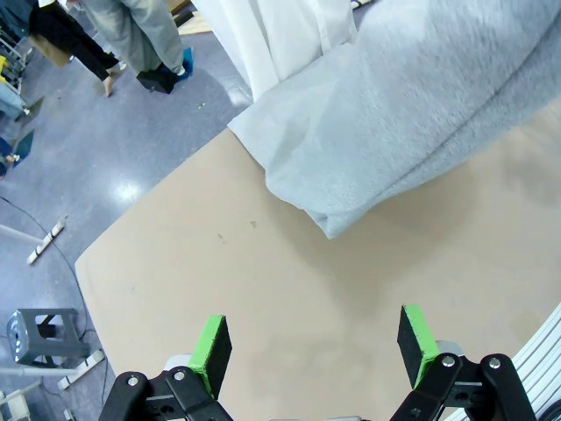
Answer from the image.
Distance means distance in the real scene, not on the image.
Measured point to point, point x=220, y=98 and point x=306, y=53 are 51 inches apart.
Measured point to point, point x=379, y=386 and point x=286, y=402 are 5 inches apart.
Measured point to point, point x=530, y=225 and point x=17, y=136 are 151 inches apart.
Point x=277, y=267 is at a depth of 18 inches.
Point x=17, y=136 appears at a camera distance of 96 inches.
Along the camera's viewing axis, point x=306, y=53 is 21 inches out.
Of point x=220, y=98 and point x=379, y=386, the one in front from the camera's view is point x=379, y=386.
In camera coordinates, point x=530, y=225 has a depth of 14 inches.
